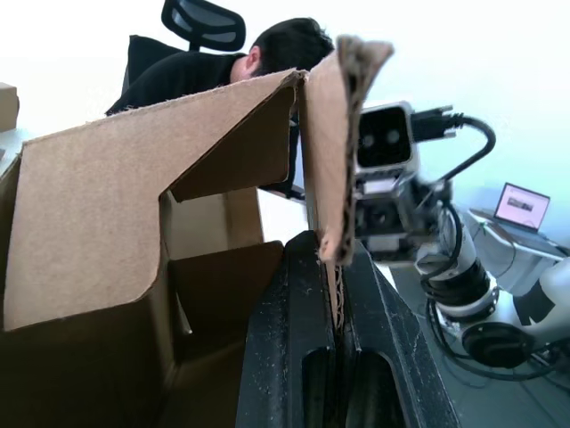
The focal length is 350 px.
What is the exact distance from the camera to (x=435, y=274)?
1.111ft

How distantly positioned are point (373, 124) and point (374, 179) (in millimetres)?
36

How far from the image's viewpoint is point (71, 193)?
70 mm

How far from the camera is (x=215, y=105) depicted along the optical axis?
0.233 feet

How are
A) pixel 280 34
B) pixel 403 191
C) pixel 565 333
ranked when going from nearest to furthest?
pixel 403 191 < pixel 565 333 < pixel 280 34

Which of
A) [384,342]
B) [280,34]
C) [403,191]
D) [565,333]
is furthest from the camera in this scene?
[280,34]

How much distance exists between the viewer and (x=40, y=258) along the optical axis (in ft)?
0.222

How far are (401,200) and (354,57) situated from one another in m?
0.168

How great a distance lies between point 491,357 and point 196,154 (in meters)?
0.424

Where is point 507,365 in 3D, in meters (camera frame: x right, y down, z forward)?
(0.239, 0.163, 0.372)

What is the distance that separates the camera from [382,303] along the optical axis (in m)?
0.065

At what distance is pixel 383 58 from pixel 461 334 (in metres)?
0.401

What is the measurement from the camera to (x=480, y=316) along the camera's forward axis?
0.360 meters

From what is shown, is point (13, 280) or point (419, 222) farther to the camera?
point (419, 222)

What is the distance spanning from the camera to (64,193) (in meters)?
0.071

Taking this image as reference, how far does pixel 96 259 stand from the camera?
68 millimetres

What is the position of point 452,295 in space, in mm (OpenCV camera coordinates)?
(171, 83, 354)

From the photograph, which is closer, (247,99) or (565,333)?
(247,99)

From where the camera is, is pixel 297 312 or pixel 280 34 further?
pixel 280 34

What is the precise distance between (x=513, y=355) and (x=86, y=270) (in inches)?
16.81

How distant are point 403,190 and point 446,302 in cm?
20.2

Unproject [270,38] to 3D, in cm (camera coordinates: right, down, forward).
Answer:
(-3.9, -46.5, 92.4)

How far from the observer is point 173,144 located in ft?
0.227
